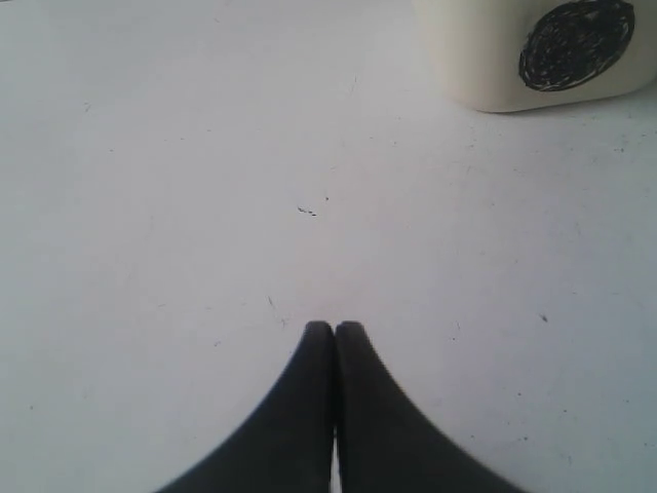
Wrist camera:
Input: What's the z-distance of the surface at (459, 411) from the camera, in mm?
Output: 226 millimeters
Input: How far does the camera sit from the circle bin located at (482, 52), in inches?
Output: 12.9 inches
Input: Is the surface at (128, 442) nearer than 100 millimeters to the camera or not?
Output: Nope
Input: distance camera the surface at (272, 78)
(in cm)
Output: 44.6 centimeters
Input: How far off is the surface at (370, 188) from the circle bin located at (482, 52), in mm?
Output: 112 millimeters
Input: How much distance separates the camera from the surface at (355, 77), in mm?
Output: 427 millimeters
